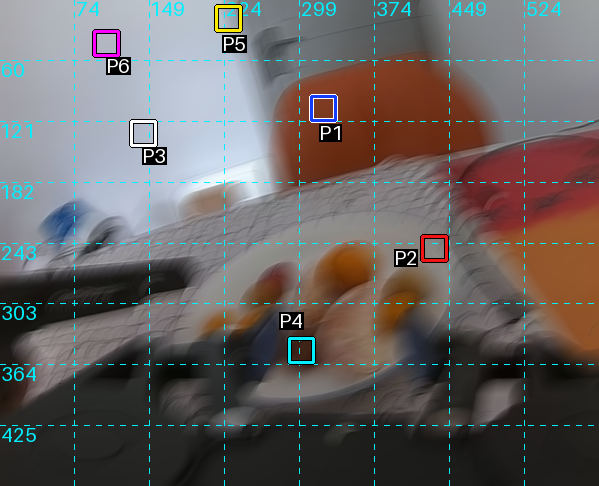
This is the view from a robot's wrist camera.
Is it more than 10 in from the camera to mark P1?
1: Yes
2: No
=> 1
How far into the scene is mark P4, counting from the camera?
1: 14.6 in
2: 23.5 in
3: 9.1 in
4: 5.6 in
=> 3
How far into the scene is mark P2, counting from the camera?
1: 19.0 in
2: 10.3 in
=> 2
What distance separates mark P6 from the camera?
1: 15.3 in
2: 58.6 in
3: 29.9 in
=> 2
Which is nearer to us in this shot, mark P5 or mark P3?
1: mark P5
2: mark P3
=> 1
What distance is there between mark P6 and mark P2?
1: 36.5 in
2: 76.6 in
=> 2
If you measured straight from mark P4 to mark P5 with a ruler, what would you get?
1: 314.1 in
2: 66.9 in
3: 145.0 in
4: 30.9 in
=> 2
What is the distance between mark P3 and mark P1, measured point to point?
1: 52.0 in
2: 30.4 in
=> 1
